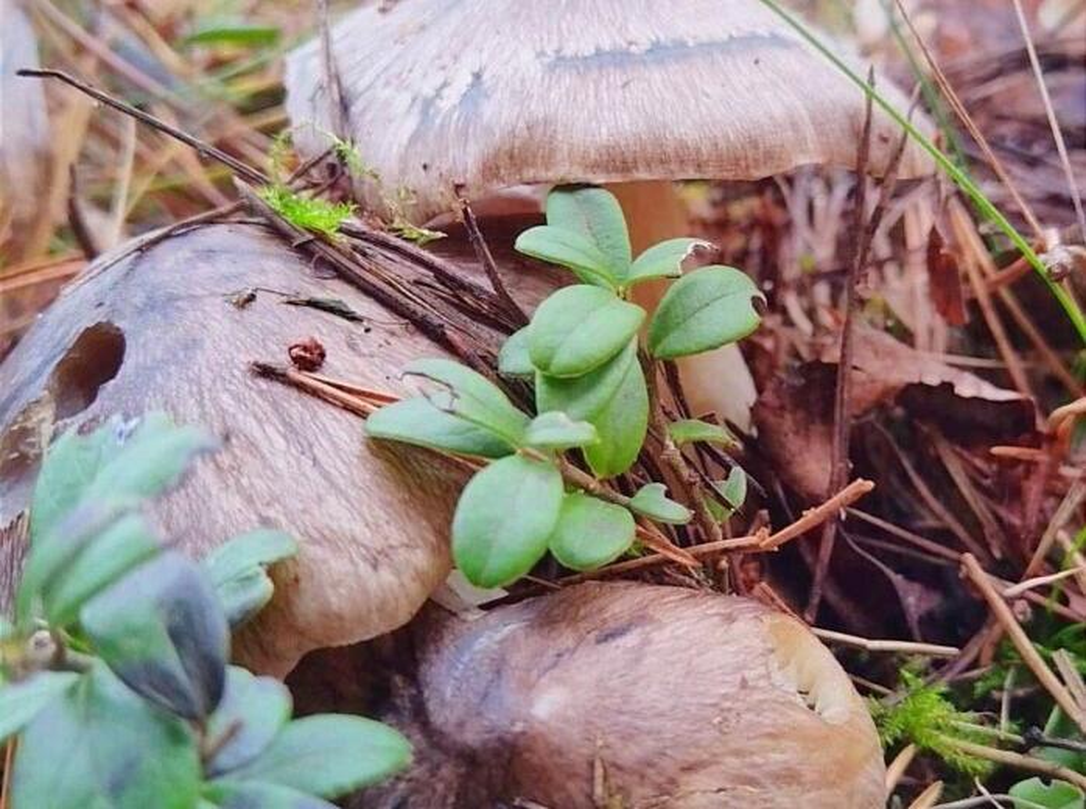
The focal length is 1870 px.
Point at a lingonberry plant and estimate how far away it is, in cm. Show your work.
Pixel: (576, 399)
Endpoints: (470, 579), (669, 240)
Size in pixels = sqrt((669 - 470)^2 + (579 - 240)^2) = 393 px
Actual size ≈ 5.1 cm
Depth = focal length * actual size / size in pixels = 1870 * 5.1 / 393 = 24.3 cm
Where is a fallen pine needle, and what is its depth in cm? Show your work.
Pixel: (1022, 641)
Endpoints: (962, 554), (1085, 784)
Size in pixels = sqrt((1085 - 962)^2 + (784 - 554)^2) = 261 px
Actual size ≈ 4.0 cm
Depth = focal length * actual size / size in pixels = 1870 * 4.0 / 261 = 28.7 cm
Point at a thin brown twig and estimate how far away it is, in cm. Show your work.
Pixel: (845, 338)
Endpoints: (812, 618), (873, 72)
Size in pixels = sqrt((873 - 812)^2 + (618 - 72)^2) = 549 px
Actual size ≈ 8.8 cm
Depth = focal length * actual size / size in pixels = 1870 * 8.8 / 549 = 30.0 cm
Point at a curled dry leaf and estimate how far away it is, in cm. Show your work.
Pixel: (876, 386)
Endpoints: (755, 417), (1032, 402)
Size in pixels = sqrt((1032 - 755)^2 + (417 - 402)^2) = 277 px
Actual size ≈ 4.8 cm
Depth = focal length * actual size / size in pixels = 1870 * 4.8 / 277 = 32.4 cm
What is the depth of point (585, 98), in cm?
27.4
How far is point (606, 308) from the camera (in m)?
0.245
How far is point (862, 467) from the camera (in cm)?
32.7
